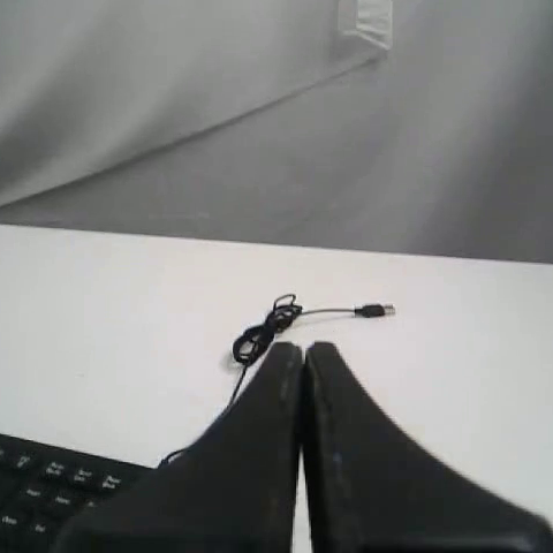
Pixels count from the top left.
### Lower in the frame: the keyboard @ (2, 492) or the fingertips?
the keyboard @ (2, 492)

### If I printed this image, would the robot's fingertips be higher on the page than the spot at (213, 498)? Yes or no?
yes

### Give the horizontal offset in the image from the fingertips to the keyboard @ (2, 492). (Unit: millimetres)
left by 168 mm

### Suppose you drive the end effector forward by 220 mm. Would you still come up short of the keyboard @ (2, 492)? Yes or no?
no

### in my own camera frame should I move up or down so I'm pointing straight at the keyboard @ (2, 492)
down

